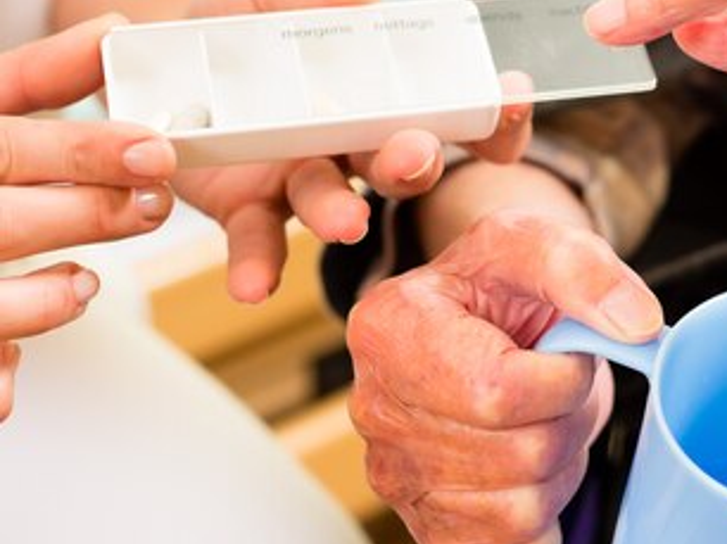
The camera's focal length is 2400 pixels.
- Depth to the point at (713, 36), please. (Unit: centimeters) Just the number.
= 69.4
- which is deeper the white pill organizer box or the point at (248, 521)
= point at (248, 521)
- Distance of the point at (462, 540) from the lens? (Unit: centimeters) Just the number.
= 67.2
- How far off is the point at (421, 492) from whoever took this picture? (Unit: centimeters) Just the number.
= 69.0
